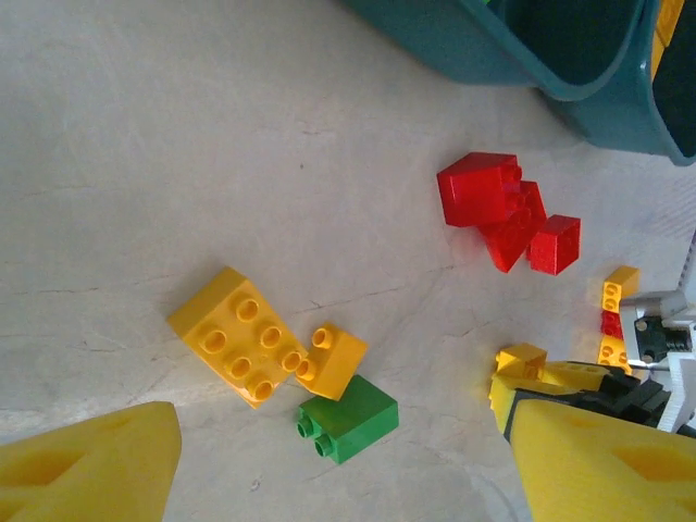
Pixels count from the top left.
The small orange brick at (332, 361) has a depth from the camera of 20 centimeters.
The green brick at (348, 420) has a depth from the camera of 20 centimeters.
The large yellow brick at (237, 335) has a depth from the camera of 16 centimeters.
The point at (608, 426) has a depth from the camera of 7 centimeters.
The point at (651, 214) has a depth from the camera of 44 centimeters.
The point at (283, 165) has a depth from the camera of 18 centimeters.
